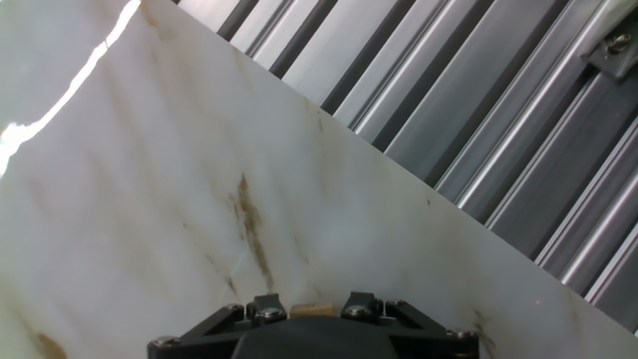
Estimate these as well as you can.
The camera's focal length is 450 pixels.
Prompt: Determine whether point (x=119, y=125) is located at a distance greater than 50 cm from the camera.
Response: No

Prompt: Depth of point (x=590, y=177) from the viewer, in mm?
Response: 283 mm

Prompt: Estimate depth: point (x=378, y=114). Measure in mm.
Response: 283 mm

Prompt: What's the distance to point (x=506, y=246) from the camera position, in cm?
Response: 28.0 cm

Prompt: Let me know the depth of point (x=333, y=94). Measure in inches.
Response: 11.1 in

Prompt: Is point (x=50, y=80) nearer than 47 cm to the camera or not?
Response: Yes

